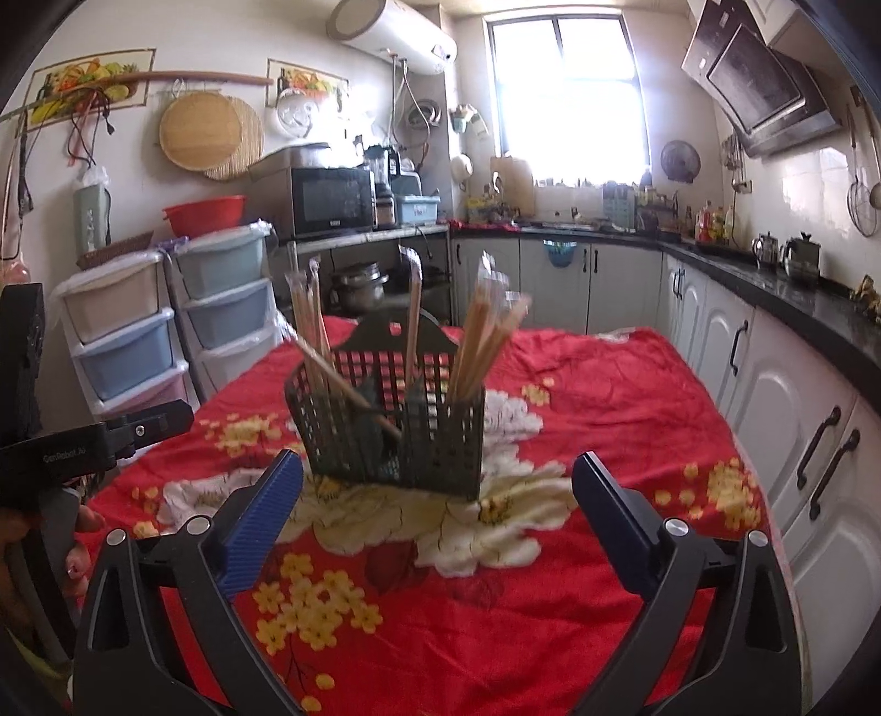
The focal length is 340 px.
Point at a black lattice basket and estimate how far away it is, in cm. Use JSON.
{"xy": [435, 456], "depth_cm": 28.1}
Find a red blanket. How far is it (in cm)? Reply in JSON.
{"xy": [390, 600], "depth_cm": 19.7}
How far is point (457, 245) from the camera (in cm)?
196.9
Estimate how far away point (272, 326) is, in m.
1.035
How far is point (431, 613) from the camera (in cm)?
18.7
